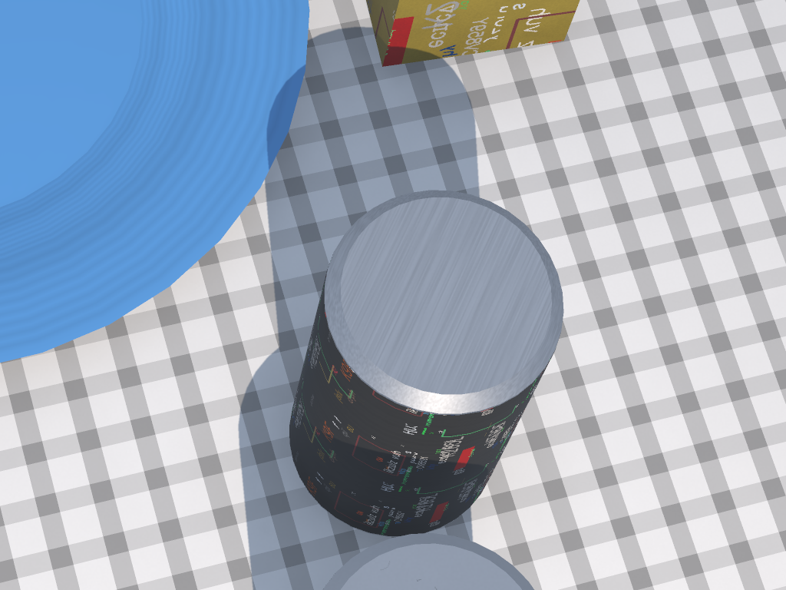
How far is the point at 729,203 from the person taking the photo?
0.815 meters

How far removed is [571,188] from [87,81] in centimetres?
16.5

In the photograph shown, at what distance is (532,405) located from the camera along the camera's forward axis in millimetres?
779

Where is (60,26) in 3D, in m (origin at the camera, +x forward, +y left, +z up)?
(0.805, 0.111, 0.089)

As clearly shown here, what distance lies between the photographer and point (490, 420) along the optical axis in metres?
0.662

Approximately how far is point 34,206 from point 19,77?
0.048 m

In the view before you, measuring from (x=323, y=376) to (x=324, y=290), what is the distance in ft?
0.104

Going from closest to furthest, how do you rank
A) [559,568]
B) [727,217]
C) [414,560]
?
[414,560] → [559,568] → [727,217]

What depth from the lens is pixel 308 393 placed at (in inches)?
27.74

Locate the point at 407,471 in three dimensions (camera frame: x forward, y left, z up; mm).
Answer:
(693, -4, -50)

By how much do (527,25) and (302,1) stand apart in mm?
76

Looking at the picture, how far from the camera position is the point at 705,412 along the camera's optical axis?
785 mm

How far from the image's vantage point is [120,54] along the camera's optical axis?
0.804 meters

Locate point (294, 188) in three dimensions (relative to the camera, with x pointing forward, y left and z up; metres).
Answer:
(0.798, 0.033, 0.035)

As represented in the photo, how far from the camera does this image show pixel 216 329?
77.5 centimetres

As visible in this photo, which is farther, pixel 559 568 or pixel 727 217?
pixel 727 217

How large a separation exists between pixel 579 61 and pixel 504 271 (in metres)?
0.186

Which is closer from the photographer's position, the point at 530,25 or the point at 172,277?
the point at 172,277

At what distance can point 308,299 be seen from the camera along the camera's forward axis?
0.783 m

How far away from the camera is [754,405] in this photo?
788 millimetres

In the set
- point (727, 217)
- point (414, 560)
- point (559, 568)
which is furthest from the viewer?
point (727, 217)

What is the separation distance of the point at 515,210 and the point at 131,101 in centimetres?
13.2
